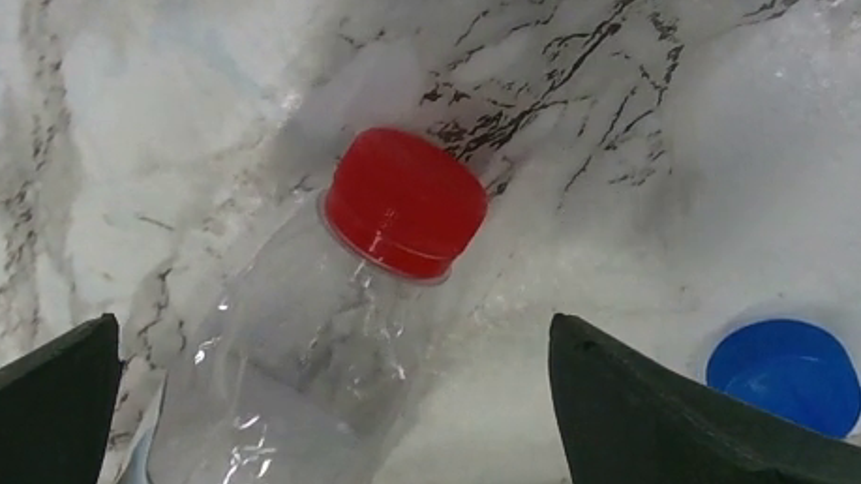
Question: With a barrier placed midway between the blue cap at (786,368) and the red cap at (406,203), which side of it in the image, left or right, would the arm reach to grab the blue cap at (786,368)?
Answer: Right

Question: If the bottle at (256,460) were slid straight toward the red cap at (406,203), would it move left or right across the image?
Answer: Right

Question: Which edge should a side-to-side scan start from, left or right, if the blue cap at (786,368) is meant to come after the bottle at (256,460)?
Answer: Left

